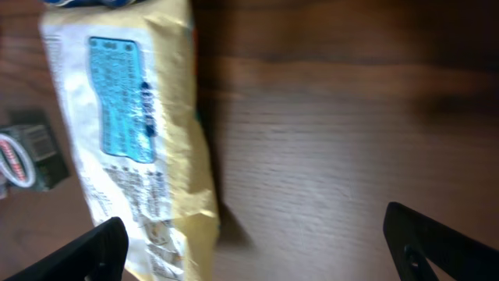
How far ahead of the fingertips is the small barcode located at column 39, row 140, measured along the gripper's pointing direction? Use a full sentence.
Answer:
Measured along the approach axis, the fingertips are short of the small barcode located at column 39, row 140 by 13.4cm.
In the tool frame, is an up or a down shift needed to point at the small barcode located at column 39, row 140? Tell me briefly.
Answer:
It's down.
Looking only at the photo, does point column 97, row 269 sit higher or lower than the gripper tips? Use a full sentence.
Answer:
In the photo, point column 97, row 269 appears lower than the gripper tips.
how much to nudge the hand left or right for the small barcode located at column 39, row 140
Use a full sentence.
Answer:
In the left-right direction, the small barcode located at column 39, row 140 is displaced from the claw by 19.0cm to the left.
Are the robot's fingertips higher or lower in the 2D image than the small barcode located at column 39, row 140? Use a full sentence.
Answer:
The robot's fingertips are lower in the 2D image.
